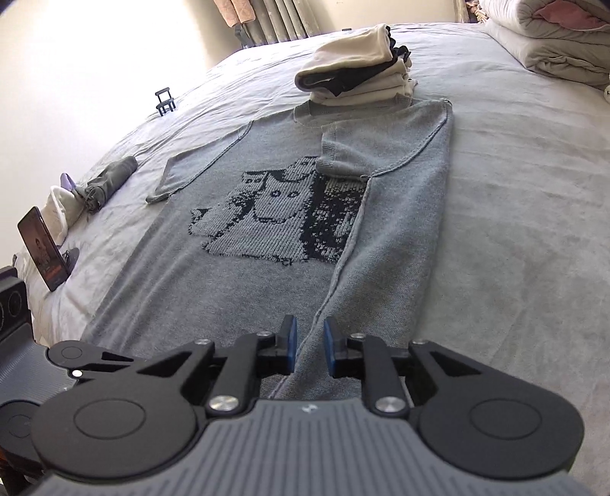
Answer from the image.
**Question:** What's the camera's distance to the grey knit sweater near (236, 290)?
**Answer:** 0.241 meters

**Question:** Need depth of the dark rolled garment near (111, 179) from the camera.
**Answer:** 0.555 meters

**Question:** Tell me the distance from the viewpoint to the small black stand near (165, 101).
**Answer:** 0.971 meters

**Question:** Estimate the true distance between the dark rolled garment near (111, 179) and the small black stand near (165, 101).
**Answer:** 0.637 meters

